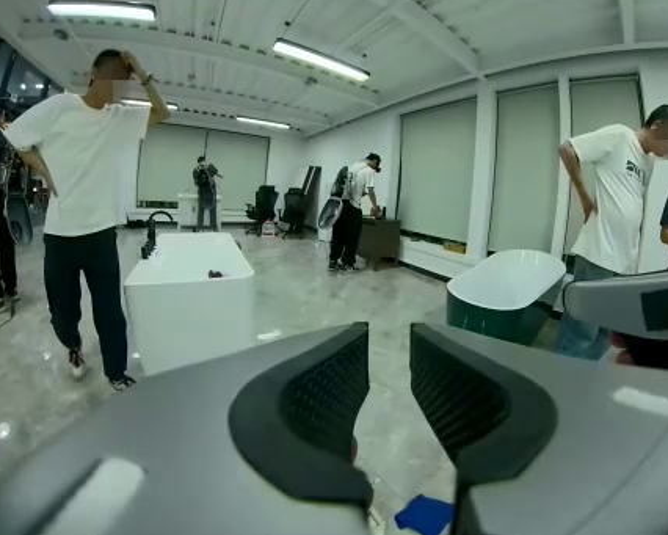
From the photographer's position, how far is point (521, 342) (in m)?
1.279

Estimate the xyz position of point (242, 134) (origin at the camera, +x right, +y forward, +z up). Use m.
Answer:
(-2.444, 5.310, 3.177)

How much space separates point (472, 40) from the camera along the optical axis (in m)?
1.400

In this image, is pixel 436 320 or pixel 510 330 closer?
pixel 510 330

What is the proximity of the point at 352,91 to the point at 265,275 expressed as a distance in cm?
295.6

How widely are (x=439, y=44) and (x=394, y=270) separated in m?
2.919

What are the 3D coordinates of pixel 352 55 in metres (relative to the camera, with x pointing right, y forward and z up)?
(0.087, 2.176, 2.558)

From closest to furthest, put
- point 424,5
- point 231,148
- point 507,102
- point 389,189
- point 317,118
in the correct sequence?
point 424,5 < point 507,102 < point 389,189 < point 317,118 < point 231,148

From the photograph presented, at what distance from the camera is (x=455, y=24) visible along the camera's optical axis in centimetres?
126.4

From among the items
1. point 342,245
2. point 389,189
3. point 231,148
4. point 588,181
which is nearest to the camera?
point 588,181

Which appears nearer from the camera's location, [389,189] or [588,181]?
[588,181]

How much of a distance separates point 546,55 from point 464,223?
7.255 feet

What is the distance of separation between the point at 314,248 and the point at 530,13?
456.8cm

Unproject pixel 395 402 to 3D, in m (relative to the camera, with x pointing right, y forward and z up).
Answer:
(0.301, 1.225, -0.748)

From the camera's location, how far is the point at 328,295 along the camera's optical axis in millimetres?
2581

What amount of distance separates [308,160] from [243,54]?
3.834m

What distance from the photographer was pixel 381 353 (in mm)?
1648

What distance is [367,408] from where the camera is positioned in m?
1.204

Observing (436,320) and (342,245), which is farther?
(342,245)

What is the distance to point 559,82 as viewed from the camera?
118.8cm

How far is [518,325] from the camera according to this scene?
1136 millimetres

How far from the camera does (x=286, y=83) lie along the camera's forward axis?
10.620 feet

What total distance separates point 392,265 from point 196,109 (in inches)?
216.91
